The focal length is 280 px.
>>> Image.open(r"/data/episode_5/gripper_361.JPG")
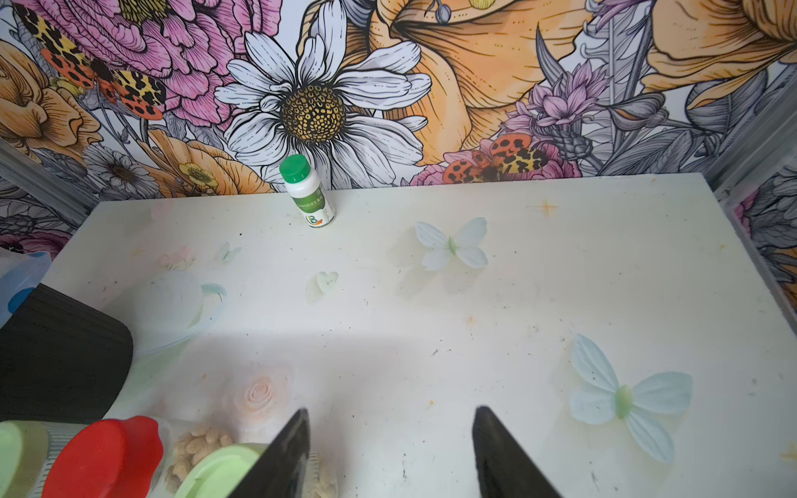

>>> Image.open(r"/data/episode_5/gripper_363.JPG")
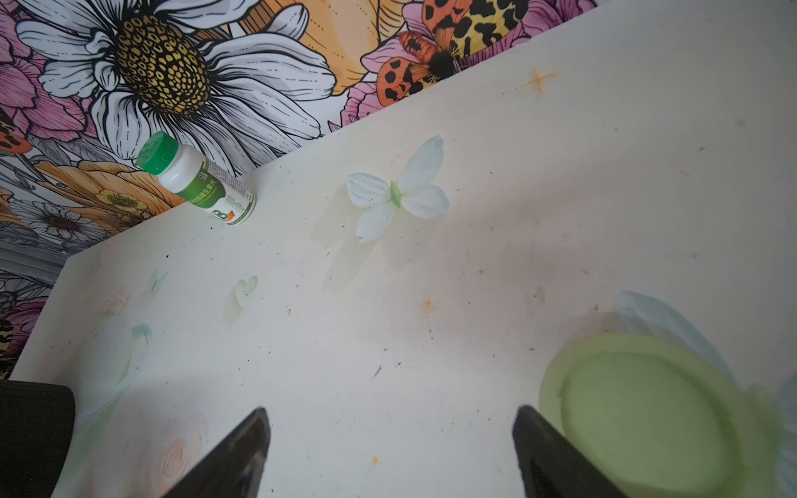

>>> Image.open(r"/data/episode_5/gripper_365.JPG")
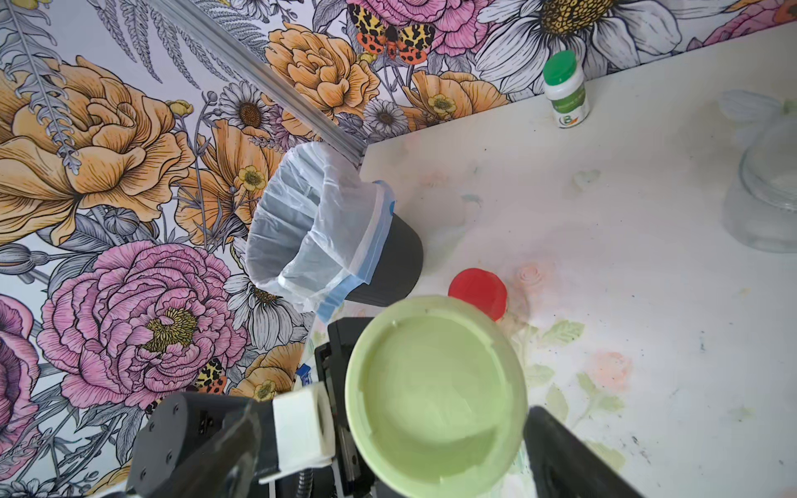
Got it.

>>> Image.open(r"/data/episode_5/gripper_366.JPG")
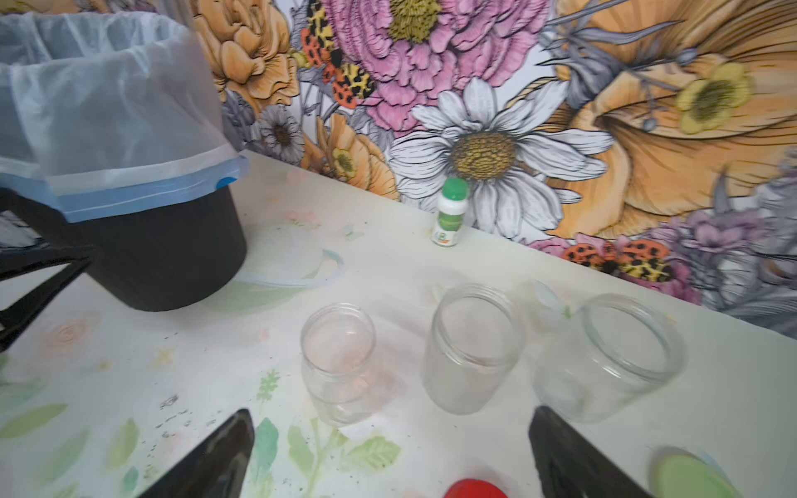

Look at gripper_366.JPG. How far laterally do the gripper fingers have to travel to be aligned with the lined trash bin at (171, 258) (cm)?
25.1 to the left
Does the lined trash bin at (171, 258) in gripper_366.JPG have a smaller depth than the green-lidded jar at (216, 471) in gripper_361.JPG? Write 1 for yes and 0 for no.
0
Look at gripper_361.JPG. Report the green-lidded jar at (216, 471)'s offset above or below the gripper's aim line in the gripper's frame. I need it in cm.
11.6 down
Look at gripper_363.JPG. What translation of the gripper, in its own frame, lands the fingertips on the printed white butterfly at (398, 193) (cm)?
0.4 to the right; 2.4 up; 19.5 forward
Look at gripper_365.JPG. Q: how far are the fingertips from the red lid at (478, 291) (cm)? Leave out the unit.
27.9
